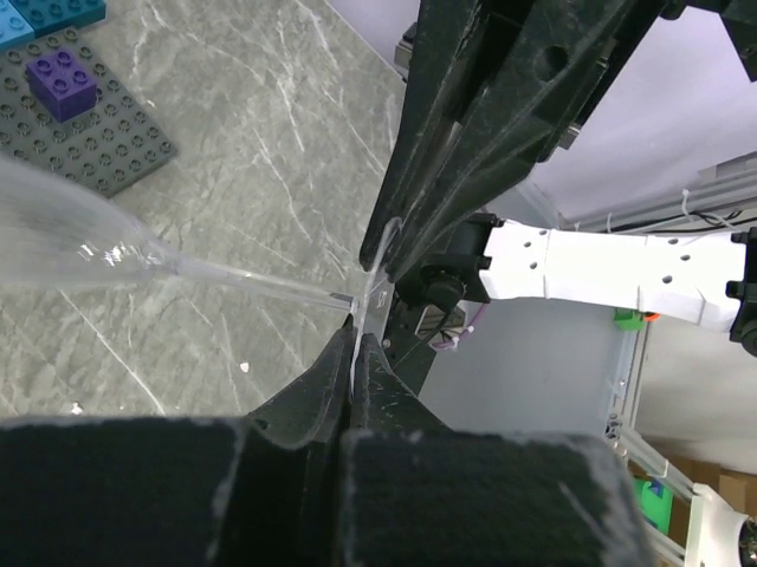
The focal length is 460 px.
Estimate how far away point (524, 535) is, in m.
0.03
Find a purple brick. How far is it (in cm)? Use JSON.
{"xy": [64, 88], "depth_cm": 33.9}
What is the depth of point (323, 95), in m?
0.54
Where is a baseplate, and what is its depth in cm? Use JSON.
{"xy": [109, 147], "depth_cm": 38.9}
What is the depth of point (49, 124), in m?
0.37
